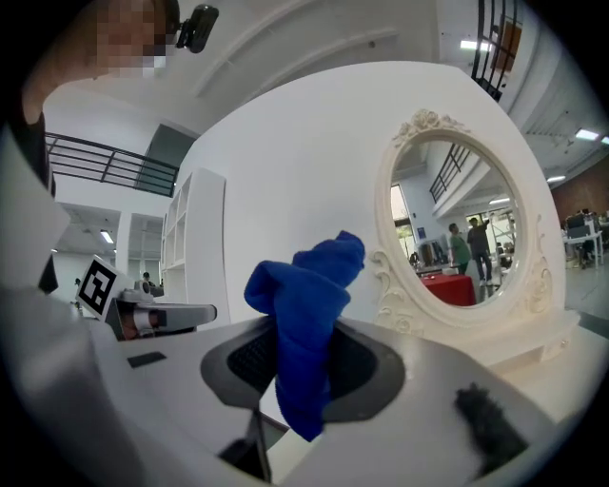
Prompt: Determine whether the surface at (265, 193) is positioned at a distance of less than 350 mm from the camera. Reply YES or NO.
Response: NO

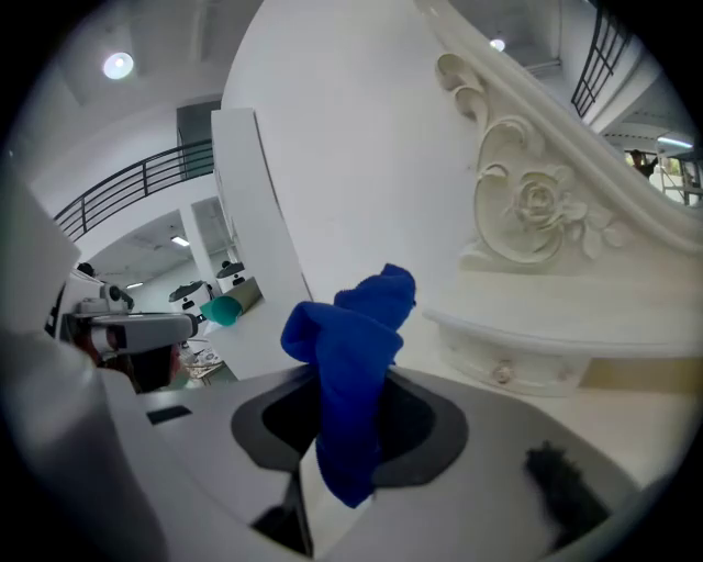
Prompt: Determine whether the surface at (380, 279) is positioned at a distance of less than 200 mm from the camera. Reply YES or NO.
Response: YES

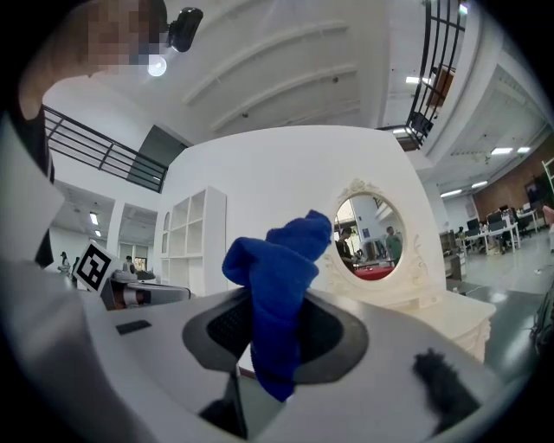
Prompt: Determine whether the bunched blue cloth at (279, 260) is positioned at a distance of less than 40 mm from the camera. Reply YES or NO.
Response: NO

